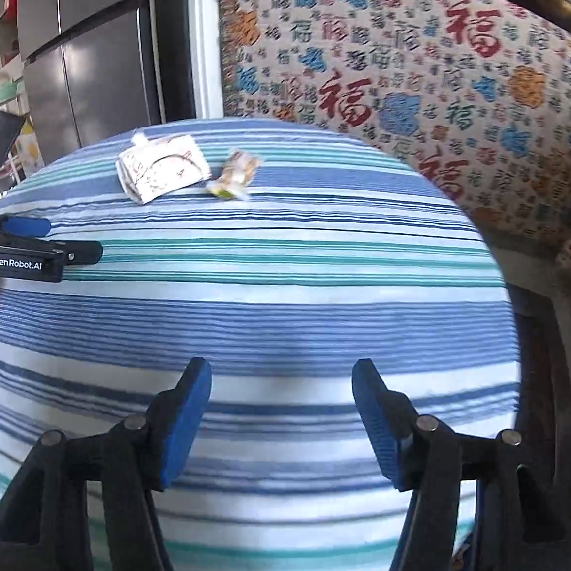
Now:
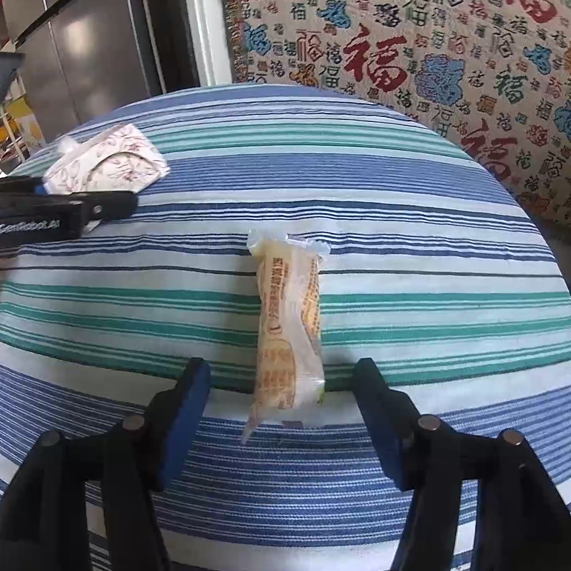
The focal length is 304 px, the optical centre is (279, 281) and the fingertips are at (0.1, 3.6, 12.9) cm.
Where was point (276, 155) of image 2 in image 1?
[264, 169]
